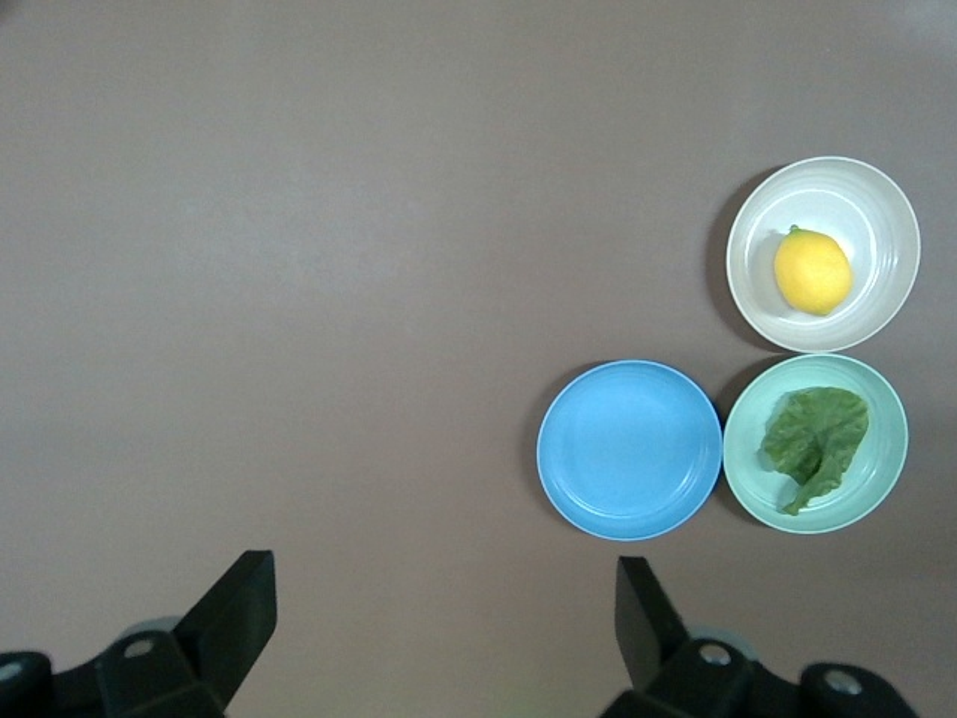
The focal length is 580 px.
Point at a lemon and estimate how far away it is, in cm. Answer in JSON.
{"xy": [811, 269], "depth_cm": 55.5}
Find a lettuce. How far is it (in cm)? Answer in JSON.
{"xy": [815, 437], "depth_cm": 62.6}
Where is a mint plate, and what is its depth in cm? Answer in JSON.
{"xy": [885, 479], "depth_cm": 62.4}
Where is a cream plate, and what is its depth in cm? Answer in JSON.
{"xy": [882, 225], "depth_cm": 59.2}
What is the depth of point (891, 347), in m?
0.621
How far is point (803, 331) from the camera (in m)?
0.607
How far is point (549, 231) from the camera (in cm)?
60.8
